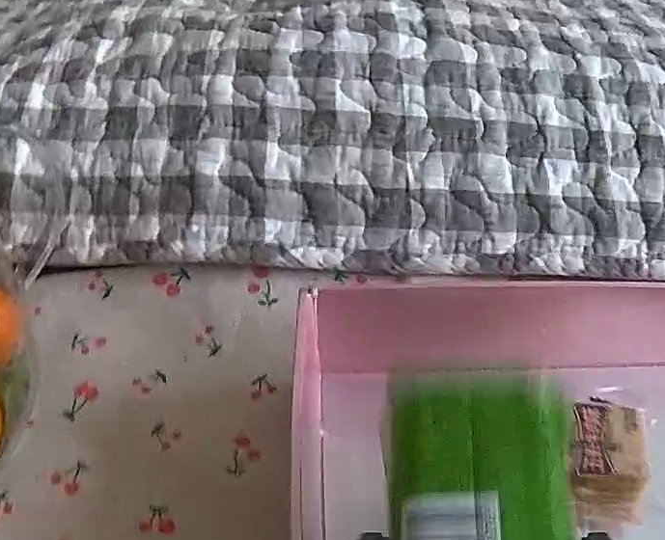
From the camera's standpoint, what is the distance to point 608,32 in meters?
0.356

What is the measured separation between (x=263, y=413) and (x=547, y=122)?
0.579ft

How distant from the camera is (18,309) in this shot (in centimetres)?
27.3

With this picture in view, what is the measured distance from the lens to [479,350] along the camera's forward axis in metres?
0.267

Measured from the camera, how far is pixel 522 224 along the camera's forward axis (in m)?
0.299

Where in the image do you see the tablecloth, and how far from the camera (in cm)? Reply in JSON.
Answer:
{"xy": [151, 423], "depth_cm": 26.9}

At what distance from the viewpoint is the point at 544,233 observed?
0.977 feet

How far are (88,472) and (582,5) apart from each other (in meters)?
0.356

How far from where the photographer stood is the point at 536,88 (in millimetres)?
318

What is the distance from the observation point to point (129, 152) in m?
0.310

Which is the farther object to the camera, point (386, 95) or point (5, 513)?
point (386, 95)

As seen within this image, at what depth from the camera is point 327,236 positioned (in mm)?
302

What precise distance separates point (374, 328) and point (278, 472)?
0.063 meters

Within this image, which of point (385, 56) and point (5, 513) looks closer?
point (5, 513)

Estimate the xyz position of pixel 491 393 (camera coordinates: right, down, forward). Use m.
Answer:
(0.031, 0.024, 0.137)

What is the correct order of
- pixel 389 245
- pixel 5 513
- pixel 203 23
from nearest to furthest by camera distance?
pixel 5 513 → pixel 389 245 → pixel 203 23

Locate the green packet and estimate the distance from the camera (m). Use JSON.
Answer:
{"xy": [481, 489], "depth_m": 0.127}

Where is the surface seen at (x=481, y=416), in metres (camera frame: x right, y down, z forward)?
(0.028, 0.028, 0.135)

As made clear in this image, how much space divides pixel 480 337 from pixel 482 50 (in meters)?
0.150
